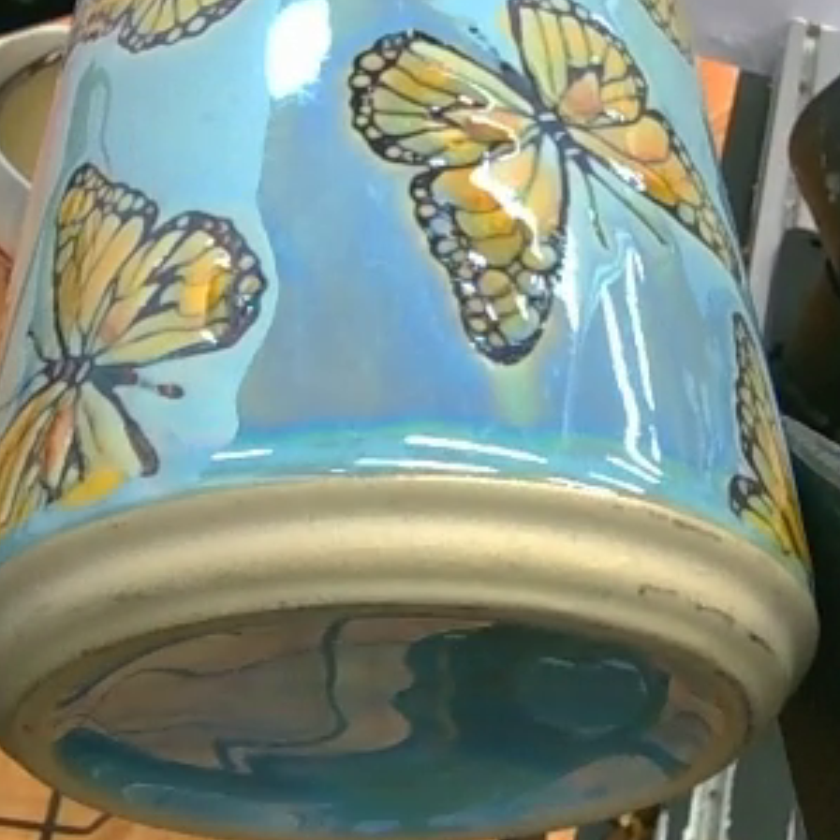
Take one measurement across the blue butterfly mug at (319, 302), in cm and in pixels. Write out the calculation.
Physical size ≈ 7.0 cm
Edges: (1, 360), (730, 228)
Size in the image = √((730 - 1)² + (360 - 228)²) = 741 px
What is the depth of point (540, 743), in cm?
11.1
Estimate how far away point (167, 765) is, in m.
0.113
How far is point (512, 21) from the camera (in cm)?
11.7
